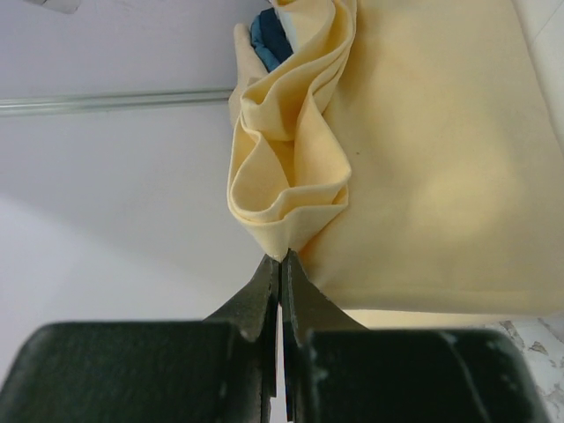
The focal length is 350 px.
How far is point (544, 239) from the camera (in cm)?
15.1
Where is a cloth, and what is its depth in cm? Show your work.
Location: (273, 33)
Edges: (263, 41), (283, 31)
Size in pixels = √((283 − 263)² + (41 − 31)²) = 22 px
Actual size ≈ 4.0 cm
Distance = focal length × actual size / size in pixels = 350 × 4.0 / 22 = 63.6 cm
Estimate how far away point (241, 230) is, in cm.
67.3
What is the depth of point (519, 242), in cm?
15.0
